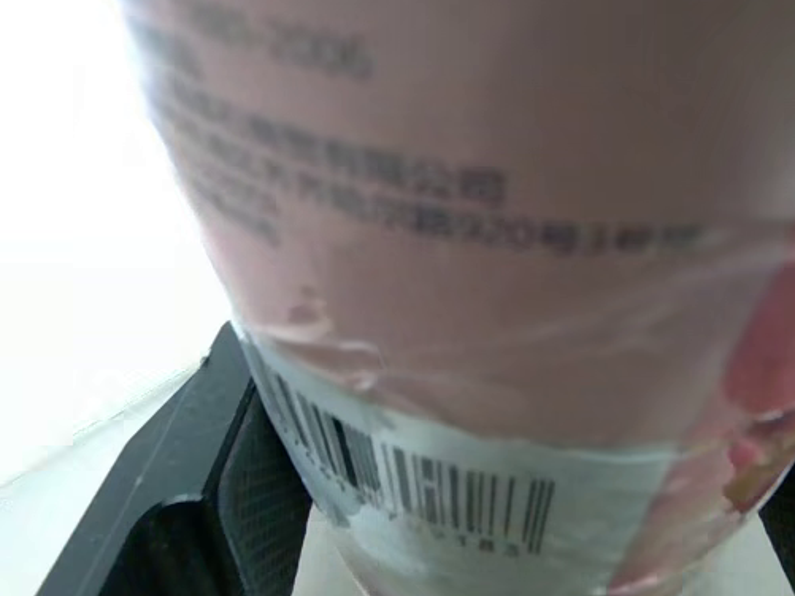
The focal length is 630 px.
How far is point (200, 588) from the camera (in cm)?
6.0
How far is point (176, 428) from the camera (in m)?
0.062
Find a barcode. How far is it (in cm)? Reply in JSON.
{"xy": [495, 508], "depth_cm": 5.4}
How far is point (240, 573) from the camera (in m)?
0.062
